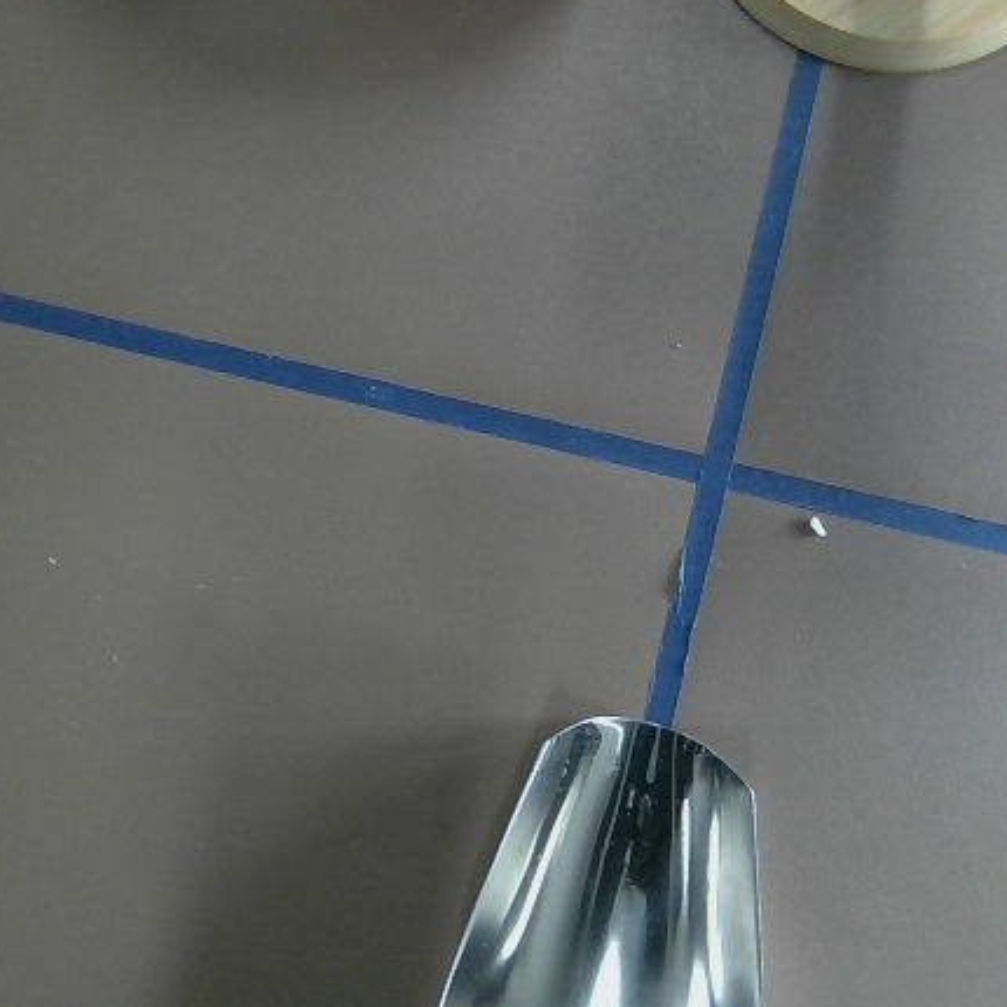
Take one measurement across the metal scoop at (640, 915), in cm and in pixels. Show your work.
Actual size ≈ 9.2 cm
Opposite edges: (471, 915), (759, 915)
Size in the image = 759 − 471 = 288 px
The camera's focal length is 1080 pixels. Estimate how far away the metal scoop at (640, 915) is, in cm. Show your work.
Distance = focal length × actual size ÷ size in the image = 1080 × 9.2 ÷ 288 = 34.5 cm
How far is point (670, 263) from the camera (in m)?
0.385
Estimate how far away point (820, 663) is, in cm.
36.9
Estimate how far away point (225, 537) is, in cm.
37.3
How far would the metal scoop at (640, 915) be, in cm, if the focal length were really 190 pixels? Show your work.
Distance = focal length × actual size ÷ size in the image = 190 × 9.2 ÷ 288 = 6.1 cm
